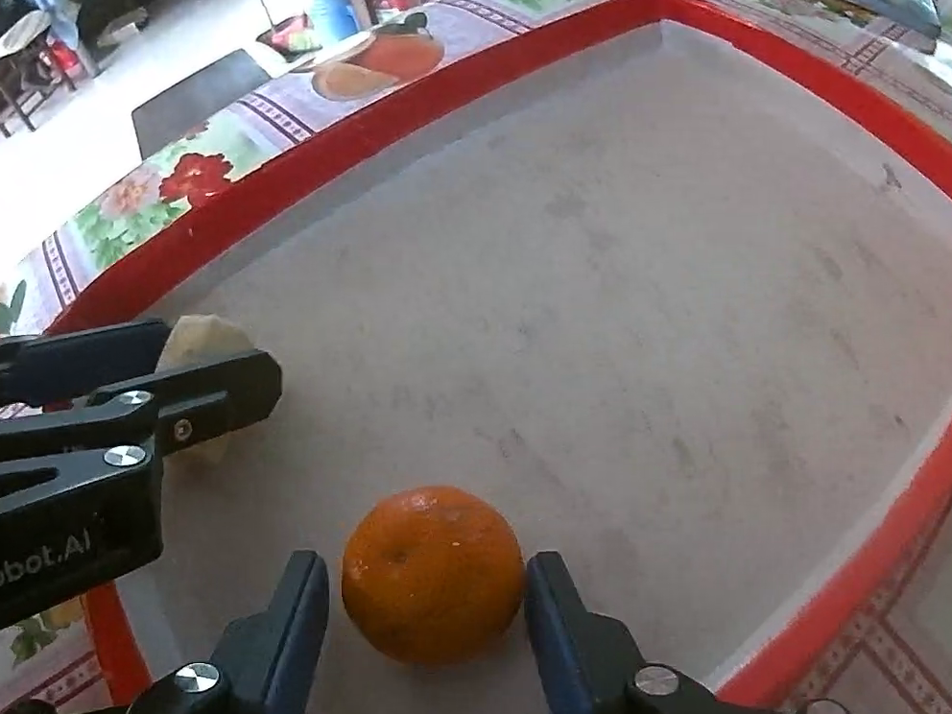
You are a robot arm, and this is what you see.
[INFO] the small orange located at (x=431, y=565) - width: 3 centimetres
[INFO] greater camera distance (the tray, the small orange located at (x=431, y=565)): the tray
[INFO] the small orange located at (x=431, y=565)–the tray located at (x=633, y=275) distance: 11 centimetres
